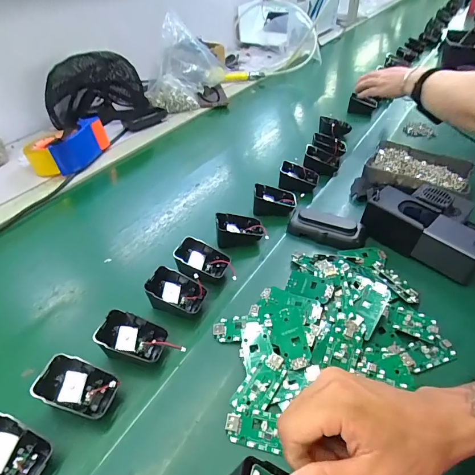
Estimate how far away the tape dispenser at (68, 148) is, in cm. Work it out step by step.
Edge pixels: (32, 168), (106, 133)
Physical span ≈ 16.4 cm
Apparent span = √((106 - 32)² + (168 - 133)²) = 82 px
Focal length ≈ 360 px
Distance = focal length · physical span / apparent span = 360 · 16.4 / 82 = 72.0 cm
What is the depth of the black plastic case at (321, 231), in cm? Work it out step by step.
Edge pixels: (290, 218), (365, 240)
Physical span ≈ 11.5 cm
Apparent span = √((365 - 290)² + (240 - 218)²) = 78 px
Distance = focal length · physical span / apparent span = 360 · 11.5 / 78 = 53.1 cm
